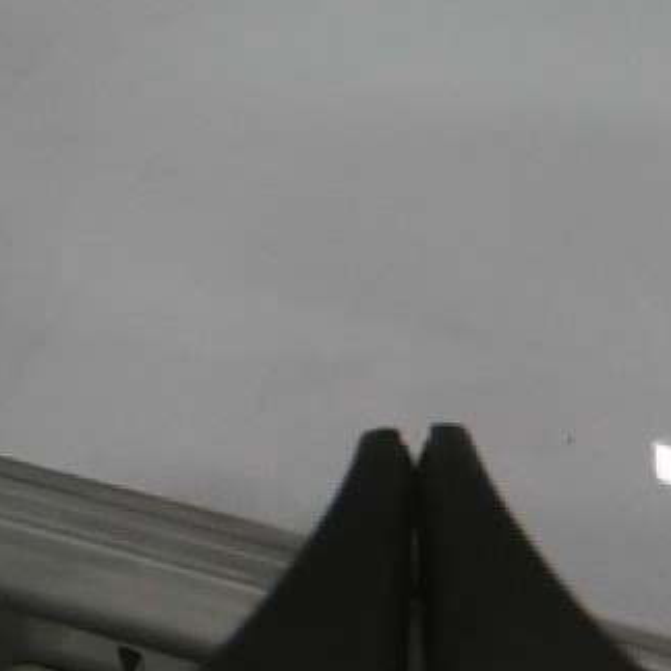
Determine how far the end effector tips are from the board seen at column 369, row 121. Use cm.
About 6.6 cm.
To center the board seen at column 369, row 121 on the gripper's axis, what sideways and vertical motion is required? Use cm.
Left by 0.8 cm and up by 3.0 cm.
